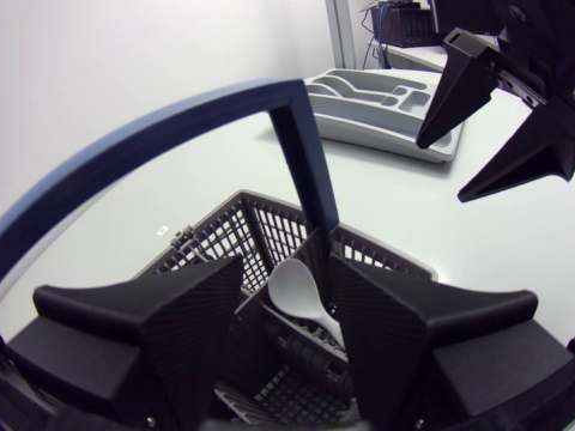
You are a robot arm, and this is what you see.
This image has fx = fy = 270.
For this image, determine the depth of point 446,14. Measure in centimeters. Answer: approx. 74.0 cm
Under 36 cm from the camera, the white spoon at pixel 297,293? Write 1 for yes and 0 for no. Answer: 1
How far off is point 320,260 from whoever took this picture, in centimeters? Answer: approx. 16.5 cm
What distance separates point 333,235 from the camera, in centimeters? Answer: approx. 15.8 cm
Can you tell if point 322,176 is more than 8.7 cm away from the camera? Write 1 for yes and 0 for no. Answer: 1
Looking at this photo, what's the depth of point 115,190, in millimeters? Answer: approx. 506 mm
